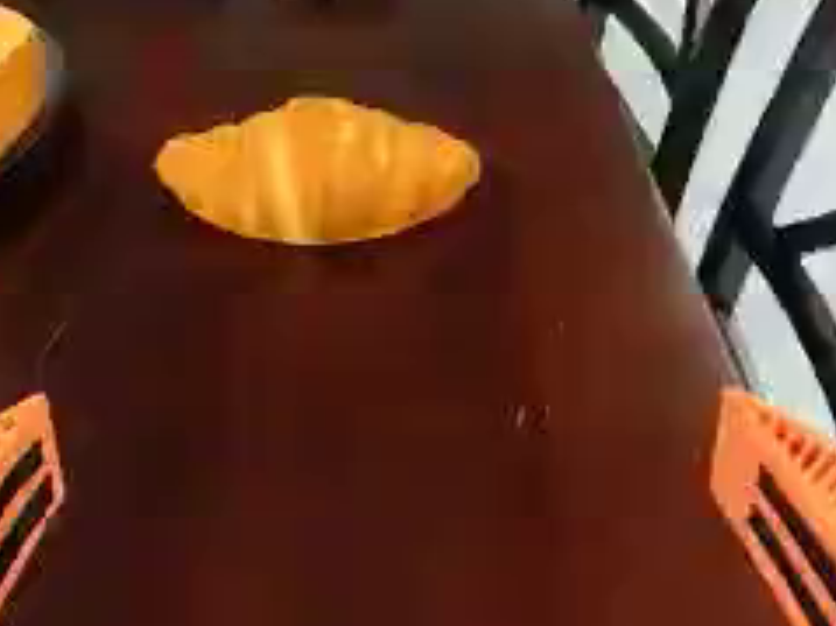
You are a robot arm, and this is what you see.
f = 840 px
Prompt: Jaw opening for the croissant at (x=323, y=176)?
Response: 6.7 cm.

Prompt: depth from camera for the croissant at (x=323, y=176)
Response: 35.5 cm.

